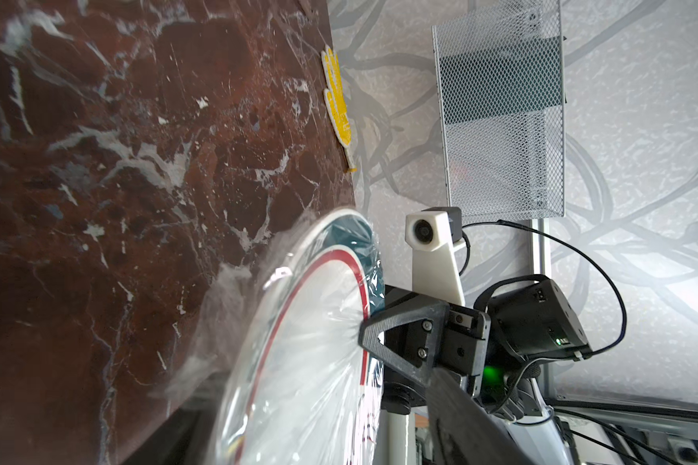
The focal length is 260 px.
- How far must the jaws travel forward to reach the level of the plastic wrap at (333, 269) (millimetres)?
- 53 mm
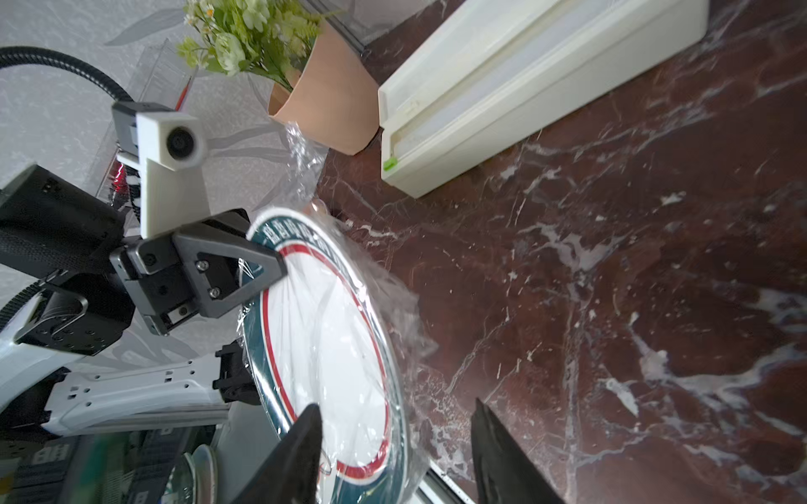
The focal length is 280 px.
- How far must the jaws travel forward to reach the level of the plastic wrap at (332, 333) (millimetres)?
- 76 mm
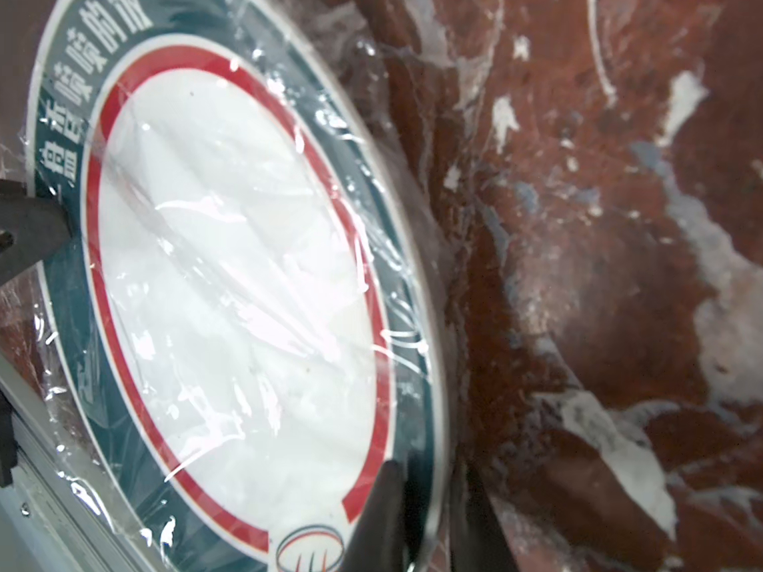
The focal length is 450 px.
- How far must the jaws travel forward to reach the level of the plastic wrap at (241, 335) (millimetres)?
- 39 mm
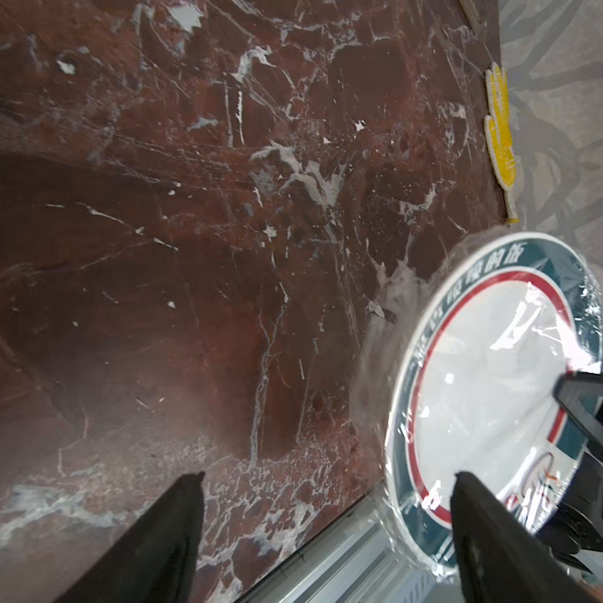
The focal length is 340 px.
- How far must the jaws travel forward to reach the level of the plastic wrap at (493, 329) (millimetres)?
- 105 mm
